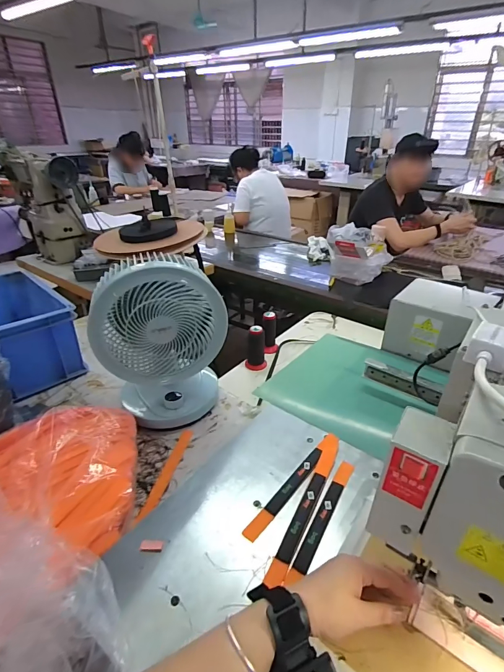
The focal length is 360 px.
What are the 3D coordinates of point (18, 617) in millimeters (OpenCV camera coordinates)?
(-236, 286, 379)

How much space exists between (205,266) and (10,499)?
3.940 ft

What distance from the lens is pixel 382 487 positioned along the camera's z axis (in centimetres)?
31.1

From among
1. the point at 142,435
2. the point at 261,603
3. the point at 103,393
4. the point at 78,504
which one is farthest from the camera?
the point at 103,393

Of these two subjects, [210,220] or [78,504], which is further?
[210,220]

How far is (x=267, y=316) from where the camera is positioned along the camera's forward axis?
1.030m

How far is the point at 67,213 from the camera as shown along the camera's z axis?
1.496m

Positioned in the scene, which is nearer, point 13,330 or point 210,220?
point 13,330

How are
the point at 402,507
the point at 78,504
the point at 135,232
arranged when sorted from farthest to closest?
1. the point at 135,232
2. the point at 78,504
3. the point at 402,507

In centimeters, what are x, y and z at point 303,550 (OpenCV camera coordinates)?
(6.6, 27.0, 45.0)

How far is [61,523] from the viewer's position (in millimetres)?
484

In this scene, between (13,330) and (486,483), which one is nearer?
(486,483)

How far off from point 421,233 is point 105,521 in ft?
6.070

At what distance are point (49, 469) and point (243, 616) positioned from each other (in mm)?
344

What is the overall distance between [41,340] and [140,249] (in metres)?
0.539

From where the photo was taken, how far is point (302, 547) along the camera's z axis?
0.452 m

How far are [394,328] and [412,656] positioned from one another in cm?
60.0

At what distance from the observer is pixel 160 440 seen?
0.700 m

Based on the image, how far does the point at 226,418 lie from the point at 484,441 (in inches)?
21.12

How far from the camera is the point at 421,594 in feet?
1.312

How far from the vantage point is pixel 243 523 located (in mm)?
490

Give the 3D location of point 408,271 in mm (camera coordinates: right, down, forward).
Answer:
(705, -289, 1559)

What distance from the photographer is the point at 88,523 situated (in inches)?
19.36
